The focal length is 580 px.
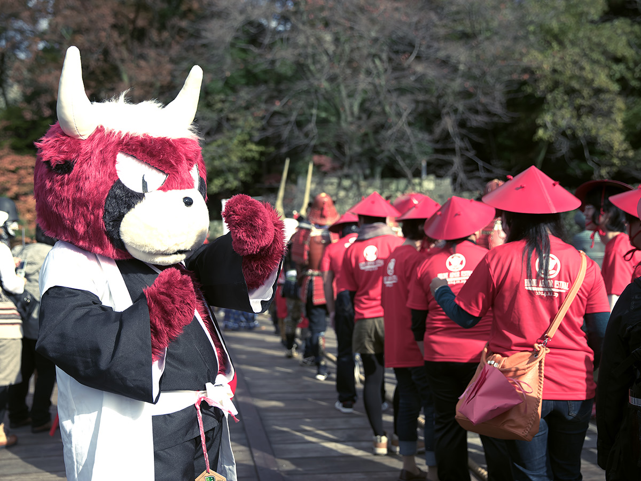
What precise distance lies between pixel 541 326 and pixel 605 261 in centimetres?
189

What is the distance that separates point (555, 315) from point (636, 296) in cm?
59

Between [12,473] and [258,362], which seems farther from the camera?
[258,362]

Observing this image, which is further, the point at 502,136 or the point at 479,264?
the point at 502,136

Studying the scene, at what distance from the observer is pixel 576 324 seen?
270cm

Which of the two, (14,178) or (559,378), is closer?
(559,378)

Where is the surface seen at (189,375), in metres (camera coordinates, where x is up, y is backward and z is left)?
(-0.47, -1.98, 0.45)

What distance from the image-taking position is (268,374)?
7188 millimetres

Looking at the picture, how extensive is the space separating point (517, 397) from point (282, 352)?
643 cm

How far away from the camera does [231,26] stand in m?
14.7

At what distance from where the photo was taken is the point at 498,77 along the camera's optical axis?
47.9 ft

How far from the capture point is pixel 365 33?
13.6 m

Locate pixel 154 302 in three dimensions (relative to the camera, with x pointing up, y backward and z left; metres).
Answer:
(-0.19, -1.74, 0.51)

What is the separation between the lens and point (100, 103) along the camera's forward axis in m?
2.11

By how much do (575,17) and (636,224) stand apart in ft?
45.2

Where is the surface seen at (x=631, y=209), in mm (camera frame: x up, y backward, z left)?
(155, -2890, -1537)

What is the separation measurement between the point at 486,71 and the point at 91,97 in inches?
443

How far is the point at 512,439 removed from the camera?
259 centimetres

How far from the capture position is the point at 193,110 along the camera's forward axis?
220 cm

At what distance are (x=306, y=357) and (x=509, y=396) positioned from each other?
5.38 metres

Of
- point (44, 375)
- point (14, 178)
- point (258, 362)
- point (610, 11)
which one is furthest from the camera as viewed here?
point (610, 11)

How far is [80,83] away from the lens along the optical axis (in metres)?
1.92

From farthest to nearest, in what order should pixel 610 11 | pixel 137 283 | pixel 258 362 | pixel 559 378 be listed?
pixel 610 11, pixel 258 362, pixel 559 378, pixel 137 283
